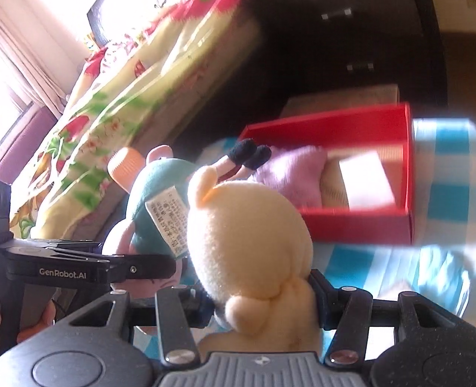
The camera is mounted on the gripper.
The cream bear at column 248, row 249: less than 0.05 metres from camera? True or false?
false
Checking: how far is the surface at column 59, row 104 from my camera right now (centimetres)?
225.8 centimetres
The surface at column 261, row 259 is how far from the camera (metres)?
0.091 metres
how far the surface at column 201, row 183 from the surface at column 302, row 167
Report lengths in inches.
12.6 inches
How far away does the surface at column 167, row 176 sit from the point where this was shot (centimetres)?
19.2 centimetres
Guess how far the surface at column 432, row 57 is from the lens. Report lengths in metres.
0.567 metres
